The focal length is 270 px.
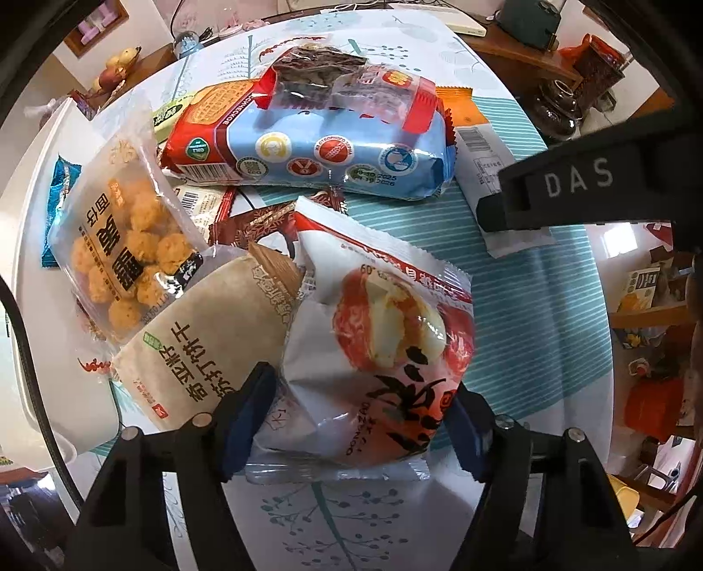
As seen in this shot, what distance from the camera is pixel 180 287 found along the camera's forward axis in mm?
125

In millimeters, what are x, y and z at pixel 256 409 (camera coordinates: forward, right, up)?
(90, -34, -41)

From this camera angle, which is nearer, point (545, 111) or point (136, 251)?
point (136, 251)

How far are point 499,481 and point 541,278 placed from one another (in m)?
0.136

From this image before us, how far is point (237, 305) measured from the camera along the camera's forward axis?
12.3 centimetres

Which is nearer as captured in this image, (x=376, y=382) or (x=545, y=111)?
(x=376, y=382)

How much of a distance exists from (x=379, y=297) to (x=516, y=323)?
0.101 meters

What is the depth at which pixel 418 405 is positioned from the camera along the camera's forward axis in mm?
90

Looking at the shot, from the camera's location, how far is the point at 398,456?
0.310ft

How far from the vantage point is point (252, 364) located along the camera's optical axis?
12.6 cm

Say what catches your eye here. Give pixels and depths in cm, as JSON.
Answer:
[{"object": "white-and-red pastry packet", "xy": [377, 333], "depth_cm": 8.9}, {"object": "teal-striped tablecloth", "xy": [527, 316], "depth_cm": 13.8}, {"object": "blue-and-red biscuit pack", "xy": [307, 149], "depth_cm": 11.3}, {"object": "beige cracker pack", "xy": [206, 333], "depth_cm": 12.2}]

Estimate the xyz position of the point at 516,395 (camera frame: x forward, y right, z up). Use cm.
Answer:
(13.2, 9.9, -5.8)

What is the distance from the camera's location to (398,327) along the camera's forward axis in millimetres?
89

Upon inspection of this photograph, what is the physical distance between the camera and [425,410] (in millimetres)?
90

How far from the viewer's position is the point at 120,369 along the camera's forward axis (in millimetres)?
119

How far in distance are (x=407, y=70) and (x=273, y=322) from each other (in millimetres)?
228

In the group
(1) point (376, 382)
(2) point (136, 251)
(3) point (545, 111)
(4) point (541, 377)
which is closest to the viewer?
(1) point (376, 382)

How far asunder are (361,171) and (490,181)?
0.083m
